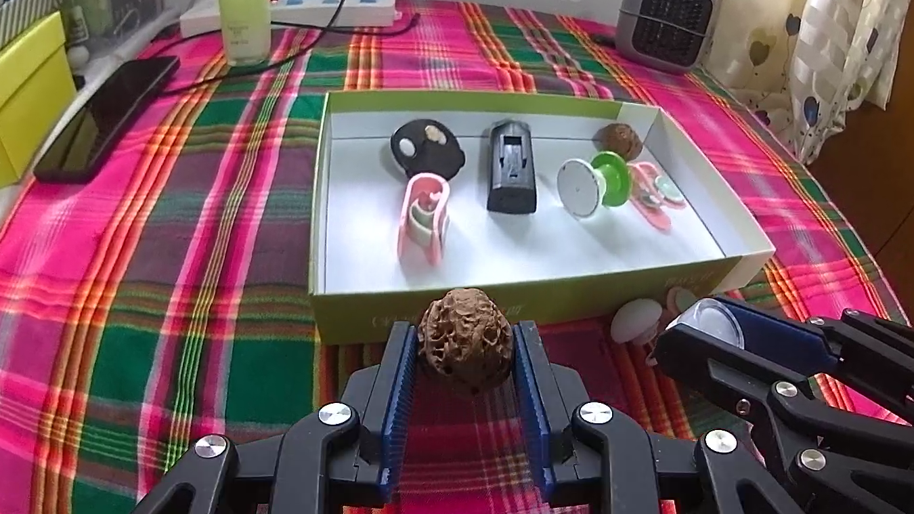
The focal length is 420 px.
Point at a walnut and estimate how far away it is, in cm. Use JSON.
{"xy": [464, 336], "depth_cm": 10.3}
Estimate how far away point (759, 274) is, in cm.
22.3
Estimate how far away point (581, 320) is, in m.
0.185
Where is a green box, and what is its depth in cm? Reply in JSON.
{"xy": [713, 242], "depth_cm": 23.6}
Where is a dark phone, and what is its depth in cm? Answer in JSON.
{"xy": [133, 80], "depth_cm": 26.2}
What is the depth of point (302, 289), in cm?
17.6
